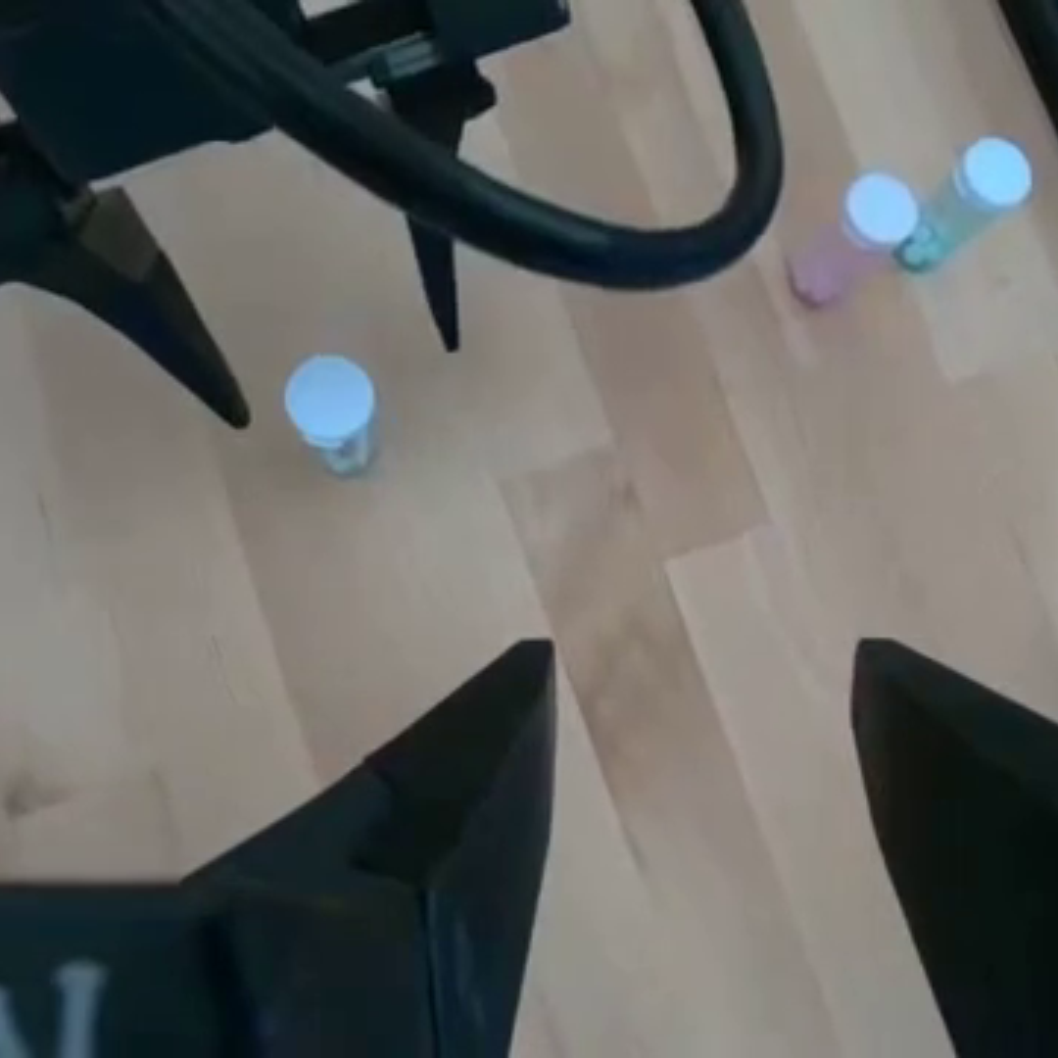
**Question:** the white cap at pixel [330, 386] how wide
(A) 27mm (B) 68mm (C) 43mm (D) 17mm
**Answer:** A

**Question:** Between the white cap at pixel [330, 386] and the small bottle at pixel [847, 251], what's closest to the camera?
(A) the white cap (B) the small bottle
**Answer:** A

